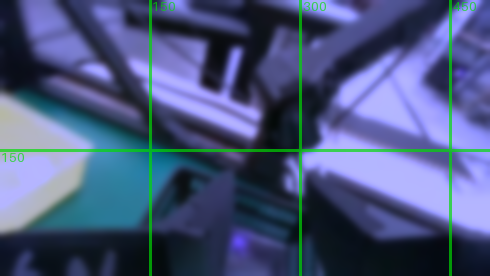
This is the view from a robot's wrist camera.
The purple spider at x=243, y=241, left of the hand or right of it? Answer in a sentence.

The side of the gripper that the purple spider at x=243, y=241 is on is the left.

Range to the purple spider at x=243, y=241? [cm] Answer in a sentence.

The purple spider at x=243, y=241 has a depth from the camera of 25.6 centimeters.

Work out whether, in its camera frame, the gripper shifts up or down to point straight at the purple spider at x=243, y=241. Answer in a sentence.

In image space, the end effector points at the purple spider at x=243, y=241 after moving down.

